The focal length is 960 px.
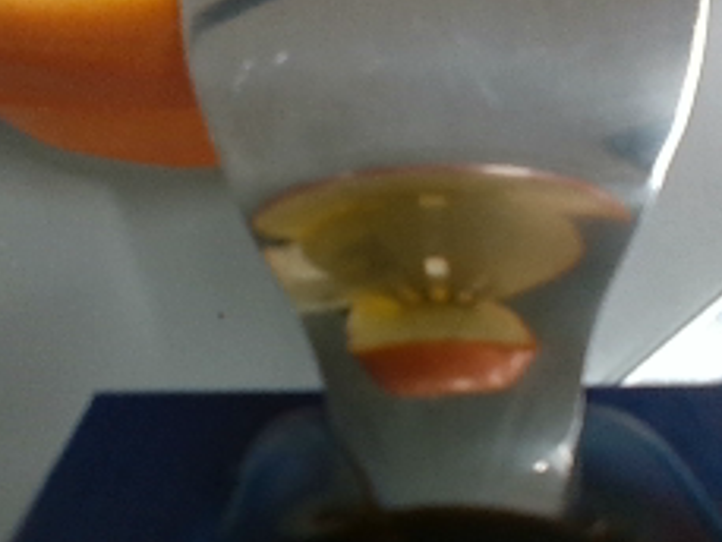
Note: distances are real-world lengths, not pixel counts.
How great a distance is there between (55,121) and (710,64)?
0.09m

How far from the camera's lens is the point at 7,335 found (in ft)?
0.43

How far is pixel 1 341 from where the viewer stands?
13.0 cm

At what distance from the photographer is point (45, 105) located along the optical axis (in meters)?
0.11

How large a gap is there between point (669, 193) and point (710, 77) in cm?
1.9

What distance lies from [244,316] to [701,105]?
0.235 feet

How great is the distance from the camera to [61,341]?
0.428ft

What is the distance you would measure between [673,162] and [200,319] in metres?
0.07

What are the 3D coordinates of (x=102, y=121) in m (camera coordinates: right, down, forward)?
(-0.030, -0.017, 0.111)

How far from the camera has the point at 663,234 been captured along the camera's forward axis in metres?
0.14

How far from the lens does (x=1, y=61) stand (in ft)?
0.34

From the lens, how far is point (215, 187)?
0.14 metres

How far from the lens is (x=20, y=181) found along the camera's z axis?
0.14 metres

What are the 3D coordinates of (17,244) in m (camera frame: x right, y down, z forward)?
(-0.047, -0.004, 0.133)

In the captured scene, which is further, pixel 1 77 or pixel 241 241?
pixel 241 241

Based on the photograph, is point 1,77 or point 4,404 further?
point 4,404

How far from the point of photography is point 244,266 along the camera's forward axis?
0.13 metres

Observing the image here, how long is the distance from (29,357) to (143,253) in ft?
0.07

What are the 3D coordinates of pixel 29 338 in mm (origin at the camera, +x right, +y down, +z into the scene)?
(-45, 9, 130)
